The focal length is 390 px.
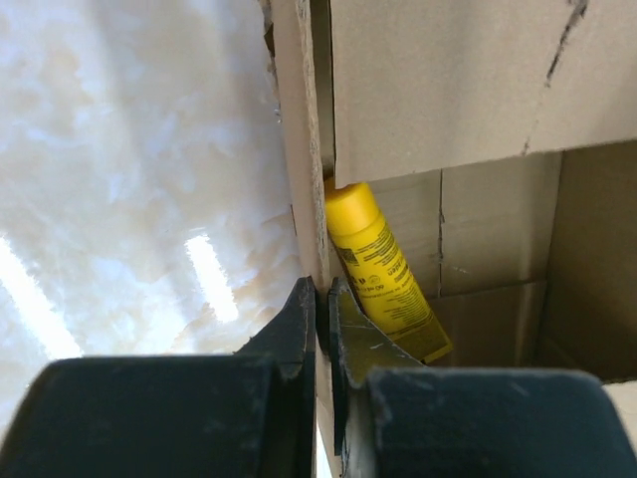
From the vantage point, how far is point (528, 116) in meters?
0.139

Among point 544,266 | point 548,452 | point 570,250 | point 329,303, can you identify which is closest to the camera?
point 548,452

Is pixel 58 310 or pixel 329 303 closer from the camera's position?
pixel 329 303

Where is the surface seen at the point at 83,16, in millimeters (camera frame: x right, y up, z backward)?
(-101, 94, -161)

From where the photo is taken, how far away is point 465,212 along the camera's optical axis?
24.6 cm

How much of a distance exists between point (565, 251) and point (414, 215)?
10.0 centimetres

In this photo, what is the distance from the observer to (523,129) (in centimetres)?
14.1

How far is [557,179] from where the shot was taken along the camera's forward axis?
0.241m

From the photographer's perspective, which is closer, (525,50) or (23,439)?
(23,439)

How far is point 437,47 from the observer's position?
121 millimetres

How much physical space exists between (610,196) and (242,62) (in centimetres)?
20.4

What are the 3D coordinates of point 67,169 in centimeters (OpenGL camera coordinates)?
(-11.7, 3.2, -17.6)

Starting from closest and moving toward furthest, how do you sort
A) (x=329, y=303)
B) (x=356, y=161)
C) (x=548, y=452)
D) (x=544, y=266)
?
(x=548, y=452), (x=329, y=303), (x=356, y=161), (x=544, y=266)

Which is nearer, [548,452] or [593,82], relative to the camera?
[548,452]

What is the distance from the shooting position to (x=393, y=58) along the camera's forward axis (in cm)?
12.1

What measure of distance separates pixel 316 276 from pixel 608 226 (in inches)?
6.89

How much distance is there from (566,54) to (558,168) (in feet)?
0.418

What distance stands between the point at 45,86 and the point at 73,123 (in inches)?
0.68

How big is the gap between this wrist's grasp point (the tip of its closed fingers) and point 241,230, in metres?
0.086

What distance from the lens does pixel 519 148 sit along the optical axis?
0.476ft

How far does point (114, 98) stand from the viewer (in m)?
0.174

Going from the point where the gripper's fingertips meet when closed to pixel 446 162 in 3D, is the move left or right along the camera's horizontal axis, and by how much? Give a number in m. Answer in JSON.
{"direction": "right", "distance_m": 0.045}

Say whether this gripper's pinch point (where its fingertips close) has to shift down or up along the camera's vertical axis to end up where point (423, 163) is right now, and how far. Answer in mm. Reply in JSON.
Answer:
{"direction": "up", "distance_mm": 47}

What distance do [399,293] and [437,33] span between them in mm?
138

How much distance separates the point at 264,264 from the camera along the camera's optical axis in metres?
0.229

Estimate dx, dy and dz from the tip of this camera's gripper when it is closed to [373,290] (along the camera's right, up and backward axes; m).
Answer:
(0.027, -0.009, -0.065)

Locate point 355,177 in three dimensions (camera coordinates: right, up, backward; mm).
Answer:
(12, 22, -142)
